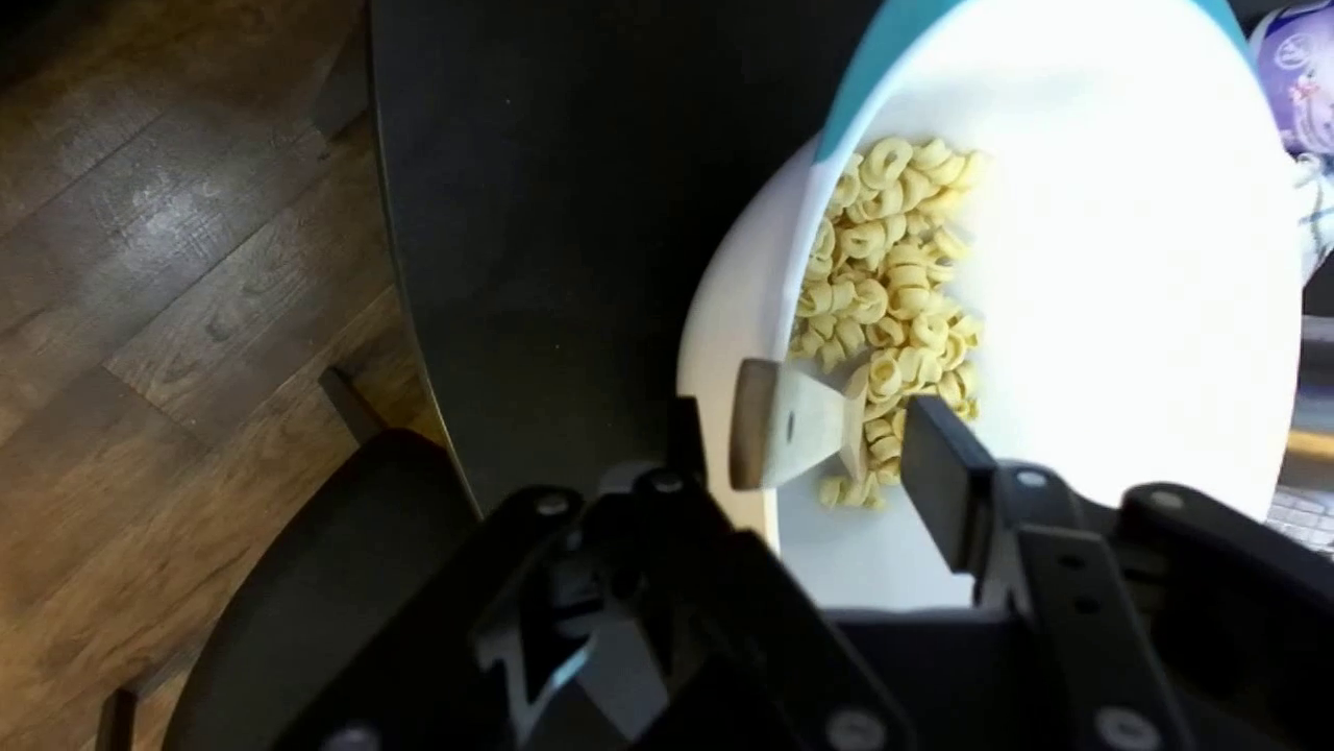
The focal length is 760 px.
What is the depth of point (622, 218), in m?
0.334
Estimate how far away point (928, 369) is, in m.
0.368
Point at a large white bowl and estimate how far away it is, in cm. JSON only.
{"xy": [1128, 283], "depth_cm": 35.2}
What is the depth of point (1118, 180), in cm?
32.9
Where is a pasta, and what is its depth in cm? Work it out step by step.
Pixel: (878, 306)
Endpoints: (878, 507), (894, 138)
Size in the image = √((894 − 878)² + (507 − 138)²) = 369 px
True size ≈ 18.1 cm
Distance from the camera = focal length × true size / size in the image = 760 × 18.1 / 369 = 37.3 cm
